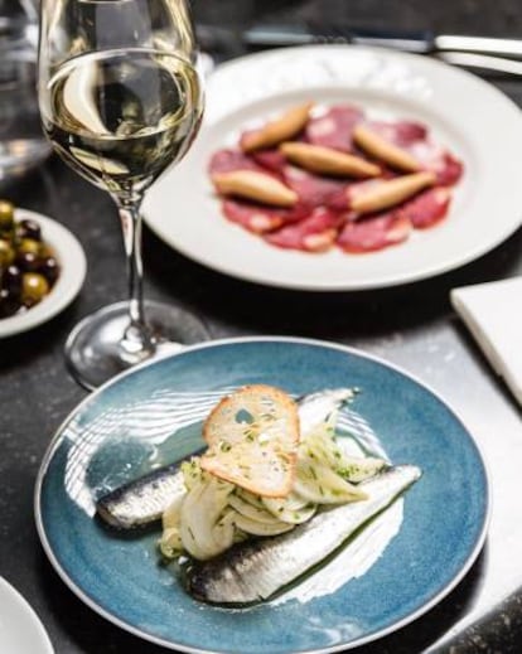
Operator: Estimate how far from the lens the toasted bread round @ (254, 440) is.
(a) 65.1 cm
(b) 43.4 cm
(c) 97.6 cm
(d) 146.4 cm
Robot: c
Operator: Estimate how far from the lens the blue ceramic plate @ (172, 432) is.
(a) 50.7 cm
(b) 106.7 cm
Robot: b
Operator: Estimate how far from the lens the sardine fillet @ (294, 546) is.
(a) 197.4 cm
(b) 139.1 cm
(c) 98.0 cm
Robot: c
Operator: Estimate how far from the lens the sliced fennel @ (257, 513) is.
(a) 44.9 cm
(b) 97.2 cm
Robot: b
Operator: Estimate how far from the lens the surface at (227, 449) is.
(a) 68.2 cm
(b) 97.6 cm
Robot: b
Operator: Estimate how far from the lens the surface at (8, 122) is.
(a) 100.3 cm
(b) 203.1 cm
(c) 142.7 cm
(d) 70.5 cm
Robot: c
